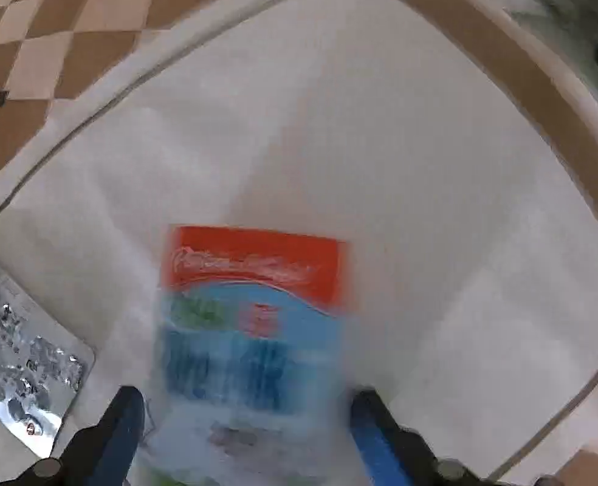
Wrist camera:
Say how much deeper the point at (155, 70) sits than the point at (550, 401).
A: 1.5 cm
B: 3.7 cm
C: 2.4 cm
B: 3.7 cm
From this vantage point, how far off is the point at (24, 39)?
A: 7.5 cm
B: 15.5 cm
B: 15.5 cm
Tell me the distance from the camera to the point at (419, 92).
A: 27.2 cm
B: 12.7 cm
B: 12.7 cm
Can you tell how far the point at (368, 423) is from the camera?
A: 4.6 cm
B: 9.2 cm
B: 9.2 cm
